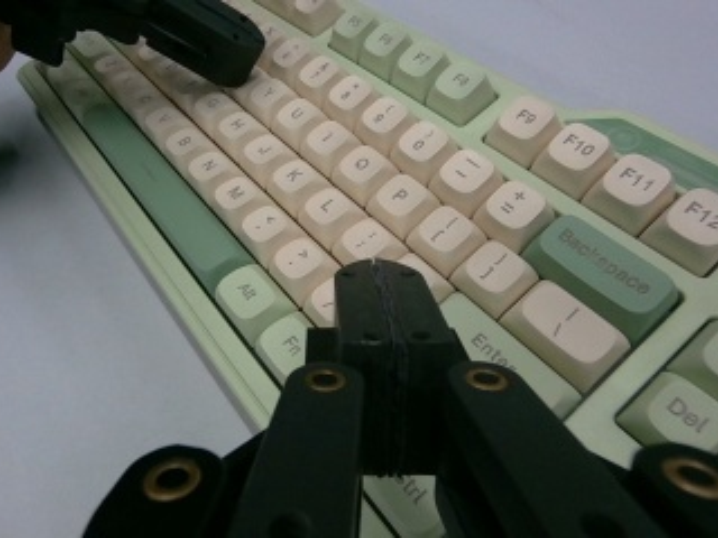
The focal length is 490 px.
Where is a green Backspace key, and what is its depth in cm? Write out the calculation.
Pixel: (602, 270)
Edges: (582, 301), (623, 248)
Apparent size = √((623 − 582)² + (301 − 248)²) = 67 px
True size ≈ 1.8 cm
Depth = focal length × true size / apparent size = 490 × 1.8 / 67 = 13.2 cm
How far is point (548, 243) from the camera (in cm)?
13.2
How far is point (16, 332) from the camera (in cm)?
18.9
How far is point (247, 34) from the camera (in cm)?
18.2
